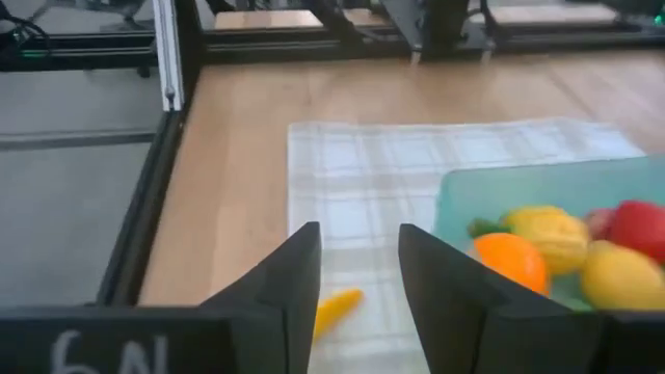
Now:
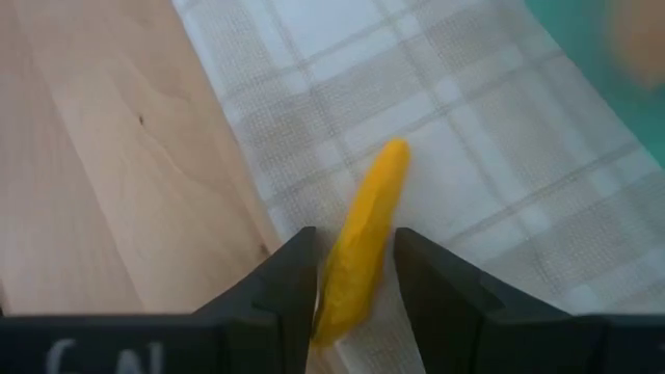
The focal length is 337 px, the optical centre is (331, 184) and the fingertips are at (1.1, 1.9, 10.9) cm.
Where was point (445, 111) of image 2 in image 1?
[380, 282]
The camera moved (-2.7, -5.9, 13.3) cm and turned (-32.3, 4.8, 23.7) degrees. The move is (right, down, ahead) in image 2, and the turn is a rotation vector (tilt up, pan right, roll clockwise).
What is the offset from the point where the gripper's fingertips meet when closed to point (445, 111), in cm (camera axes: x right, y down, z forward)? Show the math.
Same point in image 1: (380, 282)
Lens distortion: small
Corrected for the turn = (380, 282) rotated by (32.3, -4.8, -23.7) degrees = (347, 70)
Parallax in x = 347 − 445 = -98 px
Pixels from centre = 347 − 331 = 16 px
Depth = (focal length × move right − pixels from centre × move ahead) ÷ parallax = (337 × (-2.7) − 16 × 13.3) ÷ (-98) = (-909.9 − 212.8) ÷ (-98) = -1122.7 ÷ (-98) = 11.5 cm
Right of the camera = (x − centre x) × depth ÷ focal length = (445 − 331) × 11.5 ÷ 337 = 3.9 cm
Down from the camera = (y − centre y) × depth ÷ focal length = (111 − 184) × 11.5 ÷ 337 = -2.5 cm
Offset = (right, down, depth) − fingertips = (3.9, -2.5, 11.5) − (1.1, 1.9, 10.9) = (2.8, -4.4, 0.6) cm
Between the fingers? no
